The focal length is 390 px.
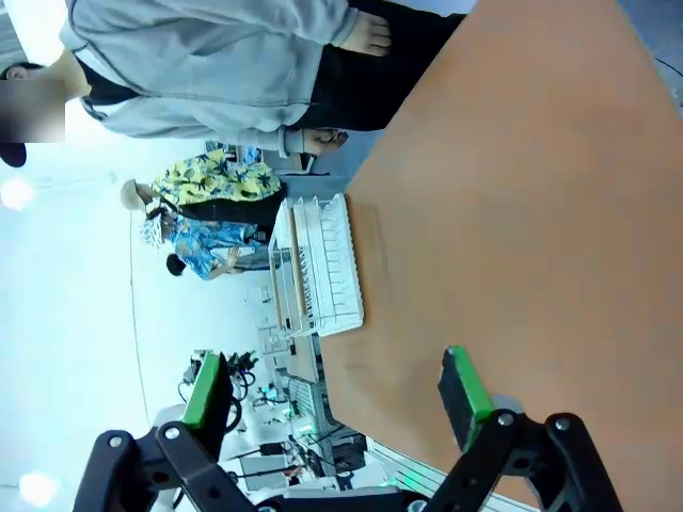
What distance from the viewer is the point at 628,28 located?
0.213m

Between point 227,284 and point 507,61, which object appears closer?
point 507,61

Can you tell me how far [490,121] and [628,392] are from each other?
0.327 metres

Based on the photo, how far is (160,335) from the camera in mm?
3565

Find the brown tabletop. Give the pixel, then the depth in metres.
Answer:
[535, 214], 0.364 metres

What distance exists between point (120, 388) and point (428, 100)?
390.8cm

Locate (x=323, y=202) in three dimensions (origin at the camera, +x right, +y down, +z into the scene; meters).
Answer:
(-0.043, -0.145, 0.905)

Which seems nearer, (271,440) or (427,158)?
(427,158)

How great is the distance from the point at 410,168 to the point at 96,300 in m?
3.852

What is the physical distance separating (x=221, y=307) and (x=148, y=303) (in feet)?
2.521

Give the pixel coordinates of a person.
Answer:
(215, 63)

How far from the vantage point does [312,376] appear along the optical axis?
2073 mm

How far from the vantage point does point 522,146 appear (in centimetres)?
36.8

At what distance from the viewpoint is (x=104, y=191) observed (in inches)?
143.99

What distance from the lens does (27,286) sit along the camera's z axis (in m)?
3.101

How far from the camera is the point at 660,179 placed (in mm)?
219

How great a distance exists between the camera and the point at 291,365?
2585mm

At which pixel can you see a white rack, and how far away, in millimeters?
(321,268), 874 millimeters

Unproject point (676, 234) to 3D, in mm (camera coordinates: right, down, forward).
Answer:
(250, -22, 210)

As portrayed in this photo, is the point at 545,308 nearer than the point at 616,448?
No
